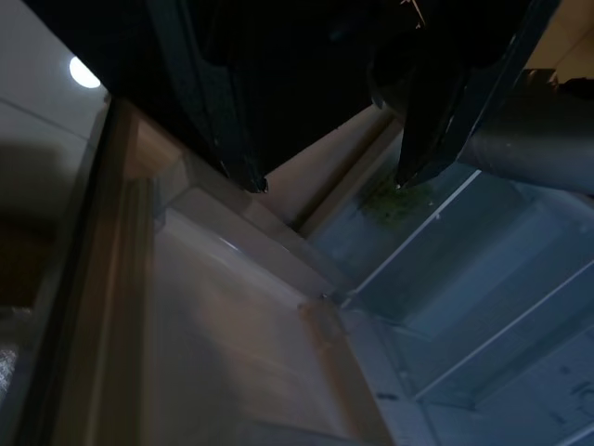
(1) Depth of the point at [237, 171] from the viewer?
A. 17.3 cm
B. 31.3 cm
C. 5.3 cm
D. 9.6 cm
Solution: D
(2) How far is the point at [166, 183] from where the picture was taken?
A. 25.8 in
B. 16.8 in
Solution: B
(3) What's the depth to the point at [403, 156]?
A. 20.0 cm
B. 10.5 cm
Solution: B
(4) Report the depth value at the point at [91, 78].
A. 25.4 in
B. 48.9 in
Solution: A
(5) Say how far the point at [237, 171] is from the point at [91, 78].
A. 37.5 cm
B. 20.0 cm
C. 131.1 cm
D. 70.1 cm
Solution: D
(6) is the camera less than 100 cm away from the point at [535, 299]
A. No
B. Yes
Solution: B
